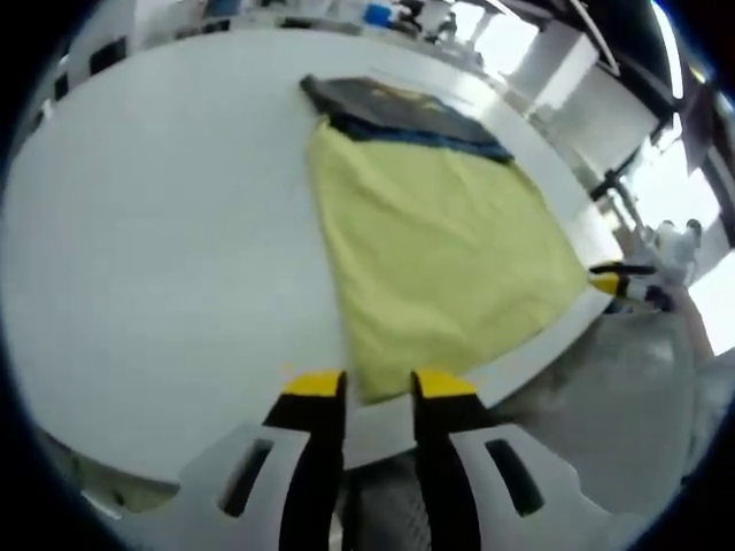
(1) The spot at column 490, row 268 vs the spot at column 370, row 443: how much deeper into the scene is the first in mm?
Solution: about 90 millimeters
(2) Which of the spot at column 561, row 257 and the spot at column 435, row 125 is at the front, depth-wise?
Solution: the spot at column 561, row 257
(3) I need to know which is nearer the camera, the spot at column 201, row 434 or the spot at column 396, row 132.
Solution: the spot at column 201, row 434
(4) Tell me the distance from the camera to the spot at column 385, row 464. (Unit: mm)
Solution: about 106 millimeters
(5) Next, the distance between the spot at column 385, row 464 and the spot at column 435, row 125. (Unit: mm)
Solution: about 384 millimeters
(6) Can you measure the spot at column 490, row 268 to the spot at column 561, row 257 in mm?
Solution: about 165 millimeters
